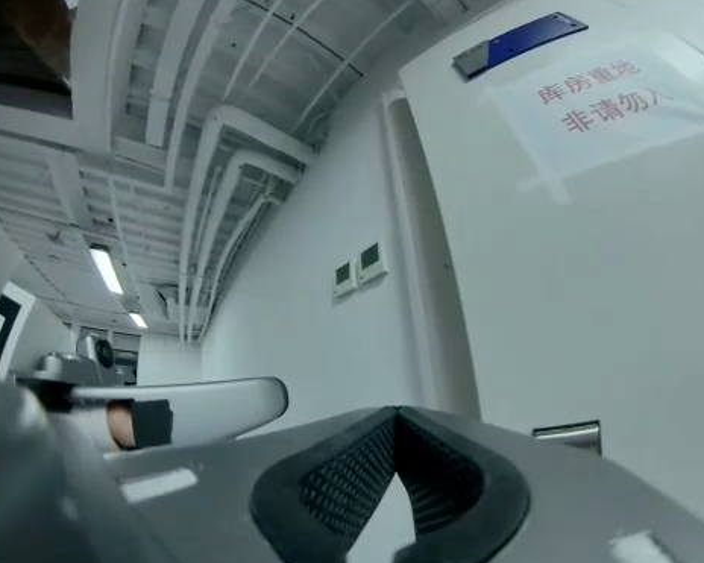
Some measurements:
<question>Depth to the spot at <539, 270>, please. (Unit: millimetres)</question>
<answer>198</answer>
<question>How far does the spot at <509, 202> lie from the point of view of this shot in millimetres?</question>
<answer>240</answer>
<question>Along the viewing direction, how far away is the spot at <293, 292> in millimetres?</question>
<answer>848</answer>
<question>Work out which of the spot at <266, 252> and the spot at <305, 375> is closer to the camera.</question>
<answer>spot at <305, 375></answer>
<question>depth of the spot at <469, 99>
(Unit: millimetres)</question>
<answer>319</answer>
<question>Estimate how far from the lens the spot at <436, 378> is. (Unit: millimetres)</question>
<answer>318</answer>
